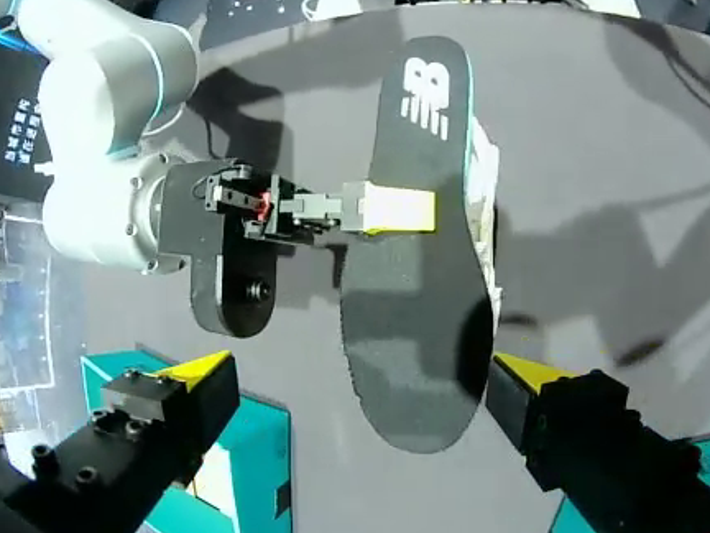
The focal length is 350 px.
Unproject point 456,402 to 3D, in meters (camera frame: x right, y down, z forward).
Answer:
(0.056, 0.078, 0.181)

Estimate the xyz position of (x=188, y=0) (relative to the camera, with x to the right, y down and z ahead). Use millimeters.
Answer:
(-1255, -1853, 1743)

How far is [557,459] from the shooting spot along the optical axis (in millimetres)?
59

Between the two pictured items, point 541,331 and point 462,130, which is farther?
point 541,331

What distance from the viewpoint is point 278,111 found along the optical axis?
0.485 meters

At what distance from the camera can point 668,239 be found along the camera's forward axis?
292 millimetres

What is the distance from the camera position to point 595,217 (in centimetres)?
33.1

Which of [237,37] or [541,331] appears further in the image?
[237,37]

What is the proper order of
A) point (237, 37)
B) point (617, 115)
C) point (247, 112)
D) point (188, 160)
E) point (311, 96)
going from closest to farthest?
point (617, 115) → point (311, 96) → point (247, 112) → point (188, 160) → point (237, 37)

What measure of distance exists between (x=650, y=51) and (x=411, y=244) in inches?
19.11

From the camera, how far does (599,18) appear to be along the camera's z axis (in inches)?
12.24

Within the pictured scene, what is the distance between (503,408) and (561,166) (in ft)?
1.173

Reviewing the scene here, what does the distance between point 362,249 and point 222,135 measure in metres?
0.444

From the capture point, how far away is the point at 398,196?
18.3 centimetres

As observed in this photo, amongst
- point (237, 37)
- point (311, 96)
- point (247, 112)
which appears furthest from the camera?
point (237, 37)

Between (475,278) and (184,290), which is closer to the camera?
(475,278)

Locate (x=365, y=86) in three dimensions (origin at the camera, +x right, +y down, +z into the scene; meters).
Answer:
(0.012, -0.248, 0.436)

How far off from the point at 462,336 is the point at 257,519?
41.7 centimetres

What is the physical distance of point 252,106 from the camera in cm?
50.4

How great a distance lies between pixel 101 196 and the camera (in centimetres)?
21.8

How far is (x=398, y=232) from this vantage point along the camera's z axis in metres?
0.194

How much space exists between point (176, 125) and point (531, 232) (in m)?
0.632

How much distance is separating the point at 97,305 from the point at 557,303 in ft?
2.965
